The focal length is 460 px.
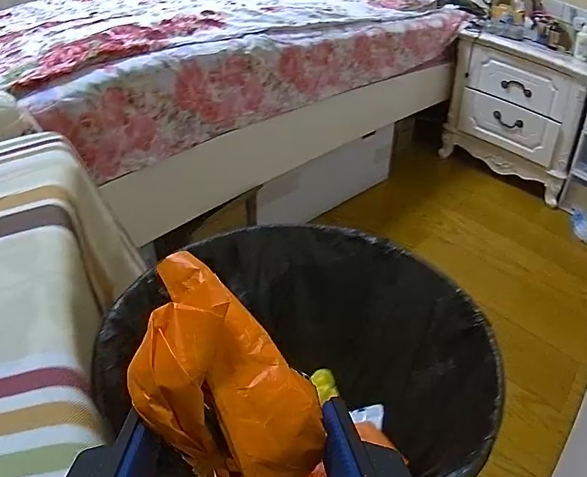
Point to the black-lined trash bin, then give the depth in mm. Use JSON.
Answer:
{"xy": [425, 308], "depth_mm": 351}

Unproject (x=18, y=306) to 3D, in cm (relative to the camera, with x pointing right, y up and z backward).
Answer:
(-14.4, -3.3, -20.8)

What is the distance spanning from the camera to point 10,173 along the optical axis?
337mm

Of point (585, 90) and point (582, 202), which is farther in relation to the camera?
point (582, 202)

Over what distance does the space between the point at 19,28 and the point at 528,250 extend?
1.778 m

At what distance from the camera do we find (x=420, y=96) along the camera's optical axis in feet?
5.164

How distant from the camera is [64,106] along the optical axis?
2.076 feet

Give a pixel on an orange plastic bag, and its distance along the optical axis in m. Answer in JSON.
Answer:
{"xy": [225, 383], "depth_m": 0.099}

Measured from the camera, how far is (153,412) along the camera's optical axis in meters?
0.094

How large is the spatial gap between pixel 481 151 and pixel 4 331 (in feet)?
5.993

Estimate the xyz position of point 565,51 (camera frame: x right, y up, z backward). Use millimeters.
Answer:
(1111, 784, -1508)

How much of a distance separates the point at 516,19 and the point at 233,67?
1.409 metres

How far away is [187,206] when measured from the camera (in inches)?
37.38

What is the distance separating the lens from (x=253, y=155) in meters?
1.038

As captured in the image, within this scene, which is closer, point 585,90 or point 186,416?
point 186,416

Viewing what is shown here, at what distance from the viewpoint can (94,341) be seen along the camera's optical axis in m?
0.267

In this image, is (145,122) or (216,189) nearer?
(145,122)

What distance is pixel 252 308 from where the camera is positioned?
14.69 inches

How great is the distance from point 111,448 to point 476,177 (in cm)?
184.8
